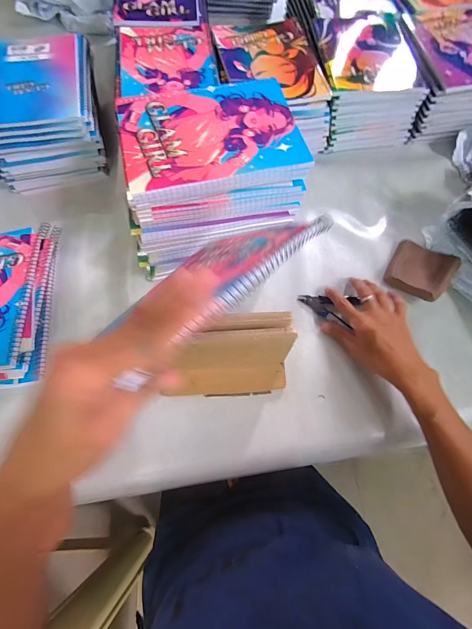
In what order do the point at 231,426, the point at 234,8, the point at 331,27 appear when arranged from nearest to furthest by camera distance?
the point at 231,426, the point at 331,27, the point at 234,8

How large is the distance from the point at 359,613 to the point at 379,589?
33 millimetres

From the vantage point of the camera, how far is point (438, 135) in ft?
1.877

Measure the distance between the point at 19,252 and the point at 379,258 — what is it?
54.7 centimetres

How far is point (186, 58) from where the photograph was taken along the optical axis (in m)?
0.498

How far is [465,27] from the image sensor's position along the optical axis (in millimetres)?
546

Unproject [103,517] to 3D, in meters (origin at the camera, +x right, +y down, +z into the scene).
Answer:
(-0.463, 0.712, 1.071)

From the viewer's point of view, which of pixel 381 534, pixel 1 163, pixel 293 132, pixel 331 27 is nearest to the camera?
pixel 293 132

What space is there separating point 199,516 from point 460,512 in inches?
12.58

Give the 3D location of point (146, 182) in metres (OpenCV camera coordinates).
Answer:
(-0.092, -0.136, 0.314)

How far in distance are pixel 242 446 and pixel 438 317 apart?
1.134 feet

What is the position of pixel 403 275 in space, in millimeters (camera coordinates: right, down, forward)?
(251, -58, 459)

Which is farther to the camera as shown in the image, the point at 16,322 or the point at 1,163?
the point at 1,163

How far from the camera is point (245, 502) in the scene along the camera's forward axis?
437 millimetres

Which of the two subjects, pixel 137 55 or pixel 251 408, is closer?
pixel 251 408

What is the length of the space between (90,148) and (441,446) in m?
0.641

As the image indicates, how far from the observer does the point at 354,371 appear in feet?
1.375

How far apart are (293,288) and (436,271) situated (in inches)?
8.52

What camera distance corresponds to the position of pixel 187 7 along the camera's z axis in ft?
1.806

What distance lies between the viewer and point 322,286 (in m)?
0.472

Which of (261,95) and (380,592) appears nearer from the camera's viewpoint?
(380,592)

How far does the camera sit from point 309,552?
29.8 cm

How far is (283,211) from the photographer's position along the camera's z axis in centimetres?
38.3
